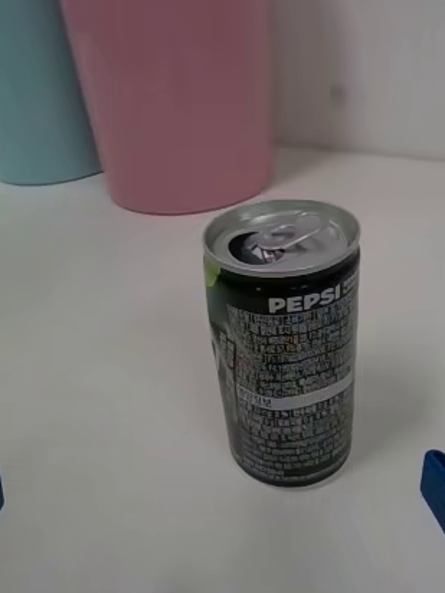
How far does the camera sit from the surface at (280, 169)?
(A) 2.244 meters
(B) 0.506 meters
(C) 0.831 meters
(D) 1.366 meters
B
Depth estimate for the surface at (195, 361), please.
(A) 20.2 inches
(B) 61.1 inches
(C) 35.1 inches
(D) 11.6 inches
D
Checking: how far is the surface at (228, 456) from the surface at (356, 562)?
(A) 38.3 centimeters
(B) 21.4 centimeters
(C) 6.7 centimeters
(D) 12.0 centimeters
C
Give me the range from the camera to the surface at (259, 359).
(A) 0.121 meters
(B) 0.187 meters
B
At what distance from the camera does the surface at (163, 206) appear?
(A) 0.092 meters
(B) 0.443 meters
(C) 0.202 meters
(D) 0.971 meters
B
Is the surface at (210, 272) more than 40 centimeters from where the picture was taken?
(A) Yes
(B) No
B
